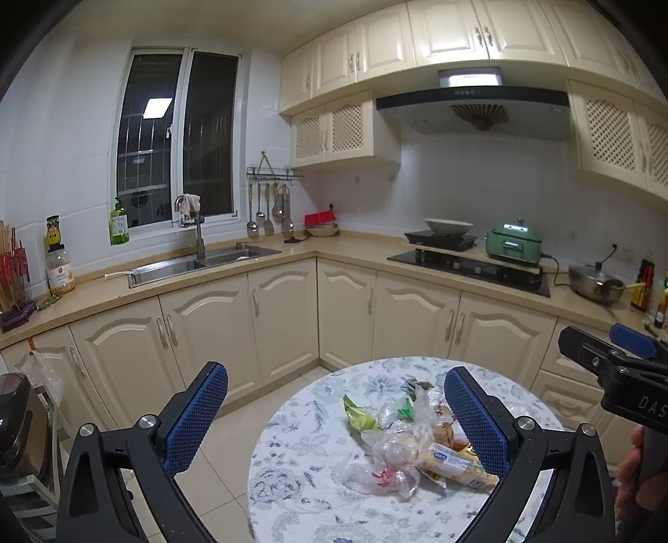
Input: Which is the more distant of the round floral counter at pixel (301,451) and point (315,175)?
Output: point (315,175)
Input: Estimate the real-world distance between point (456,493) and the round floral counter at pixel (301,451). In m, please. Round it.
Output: 0.27 m
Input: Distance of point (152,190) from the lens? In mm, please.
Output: 1321 mm
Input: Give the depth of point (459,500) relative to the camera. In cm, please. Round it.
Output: 27 cm
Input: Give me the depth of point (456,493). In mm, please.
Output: 283 mm
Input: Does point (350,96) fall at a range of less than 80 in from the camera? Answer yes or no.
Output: yes
